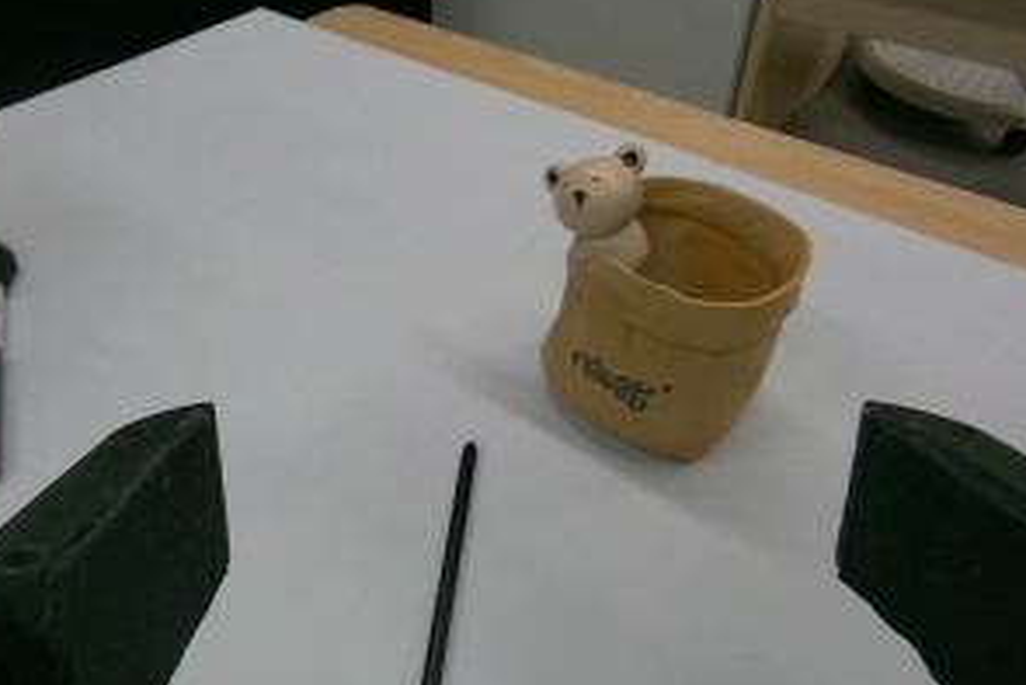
If the small tan pot at pixel x=659, y=349 were picked up and set down at the thin black pen at pixel x=433, y=676, it would have traveled across the image to the left.
The thin black pen at pixel x=433, y=676 is the target; the vertical direction the small tan pot at pixel x=659, y=349 needs to travel in the image is down.
